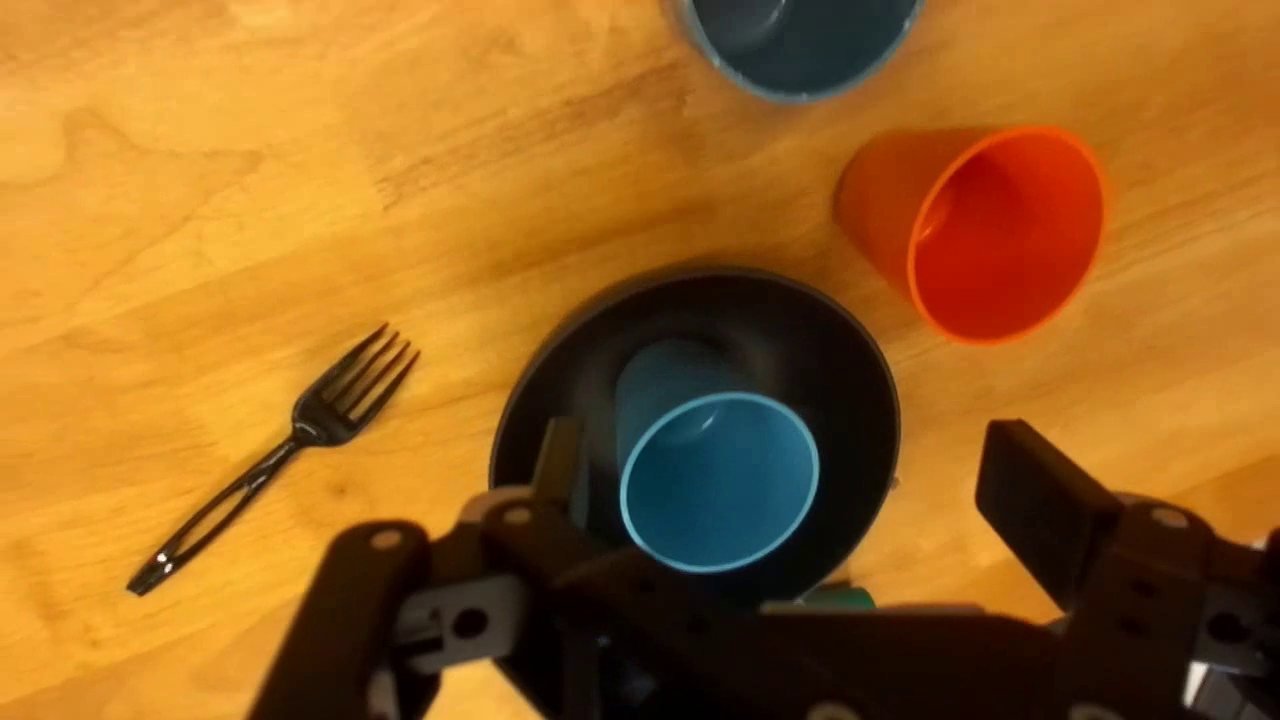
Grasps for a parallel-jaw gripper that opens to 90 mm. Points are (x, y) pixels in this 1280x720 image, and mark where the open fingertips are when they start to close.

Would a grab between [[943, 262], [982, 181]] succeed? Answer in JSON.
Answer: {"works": false, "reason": "misses"}

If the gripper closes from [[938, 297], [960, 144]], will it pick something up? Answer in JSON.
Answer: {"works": false, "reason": "too_narrow"}

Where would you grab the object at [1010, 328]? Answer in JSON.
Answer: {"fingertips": [[908, 327], [1023, 107]]}

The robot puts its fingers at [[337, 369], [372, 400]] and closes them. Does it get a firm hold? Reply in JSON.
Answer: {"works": false, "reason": "too_narrow"}

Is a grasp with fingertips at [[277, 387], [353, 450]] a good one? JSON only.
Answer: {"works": true}

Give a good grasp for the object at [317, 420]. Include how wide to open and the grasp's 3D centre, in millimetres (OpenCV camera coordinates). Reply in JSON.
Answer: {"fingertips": [[277, 375], [369, 448]], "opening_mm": 51, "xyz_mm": [-140, 22, 324]}

